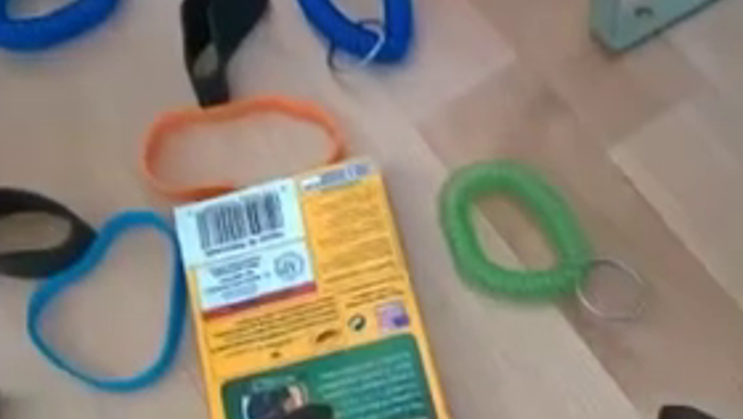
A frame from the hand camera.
What's the green coil near column 497, row 179's width?
A: 45 millimeters
B: 425 millimeters
C: 202 millimeters
D: 96 millimeters
A
Let me know the depth of the barcode-up box near column 309, row 324.
A: 584 millimeters
B: 272 millimeters
B
